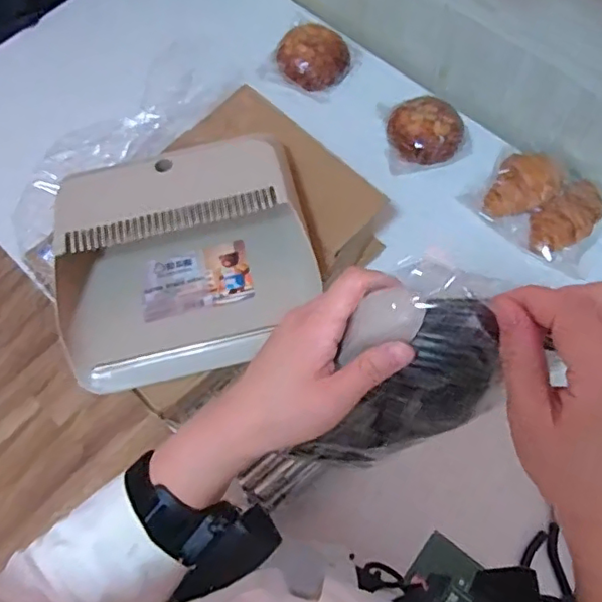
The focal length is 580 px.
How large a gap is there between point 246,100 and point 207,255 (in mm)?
212

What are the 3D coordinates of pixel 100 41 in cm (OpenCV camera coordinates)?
(-34.4, -44.4, 98.6)

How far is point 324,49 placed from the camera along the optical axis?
2.701 feet

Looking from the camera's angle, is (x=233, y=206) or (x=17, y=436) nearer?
(x=233, y=206)

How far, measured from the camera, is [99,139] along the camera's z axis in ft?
2.648

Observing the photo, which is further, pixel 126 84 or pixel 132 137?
pixel 126 84

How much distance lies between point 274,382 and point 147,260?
0.356m

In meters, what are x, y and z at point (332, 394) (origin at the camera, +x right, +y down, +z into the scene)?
(0.018, 0.052, 0.320)

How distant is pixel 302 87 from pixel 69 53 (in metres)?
0.424

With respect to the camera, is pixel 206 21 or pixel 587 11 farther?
pixel 206 21

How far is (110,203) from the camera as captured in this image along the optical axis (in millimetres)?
602

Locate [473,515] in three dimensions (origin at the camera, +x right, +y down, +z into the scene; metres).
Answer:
(0.184, 0.229, 0.612)

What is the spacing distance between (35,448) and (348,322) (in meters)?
1.251

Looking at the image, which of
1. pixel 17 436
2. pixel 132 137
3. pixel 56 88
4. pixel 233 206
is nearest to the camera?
pixel 233 206

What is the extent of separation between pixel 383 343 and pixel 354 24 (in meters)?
0.753

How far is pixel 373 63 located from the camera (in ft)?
2.928

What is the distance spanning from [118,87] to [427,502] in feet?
2.744

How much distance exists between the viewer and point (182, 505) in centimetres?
34.1

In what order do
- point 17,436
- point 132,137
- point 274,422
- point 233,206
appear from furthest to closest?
point 17,436
point 132,137
point 233,206
point 274,422

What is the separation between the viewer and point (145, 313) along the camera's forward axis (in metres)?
0.616

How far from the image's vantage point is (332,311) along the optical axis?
332 millimetres

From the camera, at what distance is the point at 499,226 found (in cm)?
76.1

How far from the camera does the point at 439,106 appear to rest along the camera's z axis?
2.599 feet
